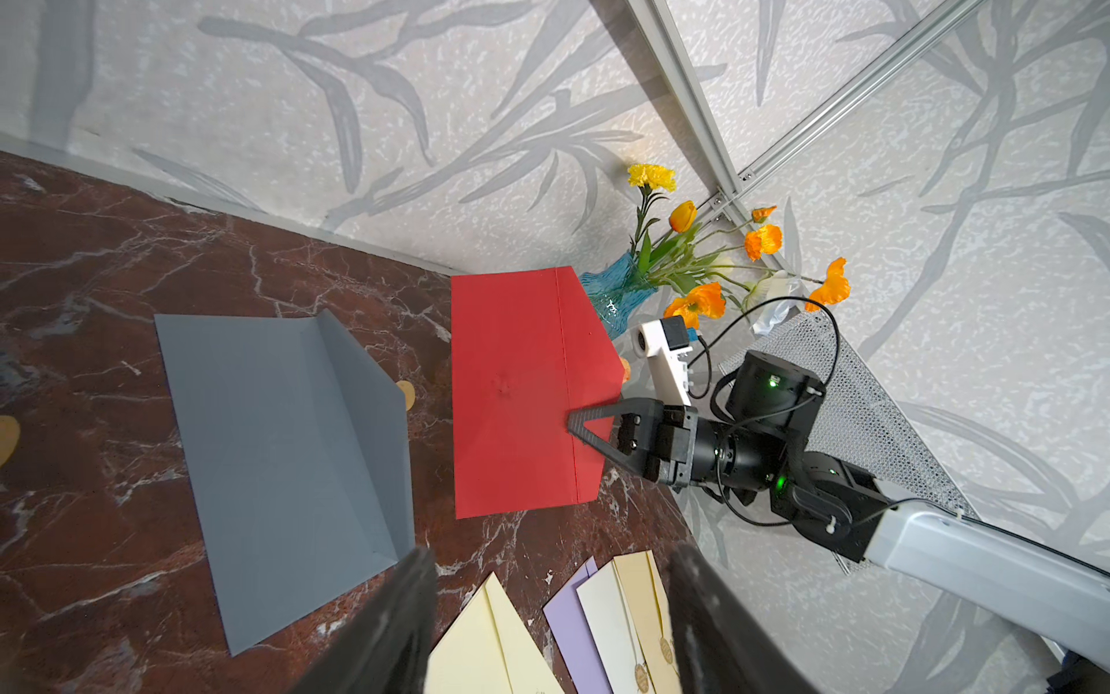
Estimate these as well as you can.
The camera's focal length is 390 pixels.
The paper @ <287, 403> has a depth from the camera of thirty-one centimetres.
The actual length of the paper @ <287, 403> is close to twenty-two centimetres.
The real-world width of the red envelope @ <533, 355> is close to fifteen centimetres.
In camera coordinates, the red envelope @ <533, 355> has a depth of thirty-six centimetres.
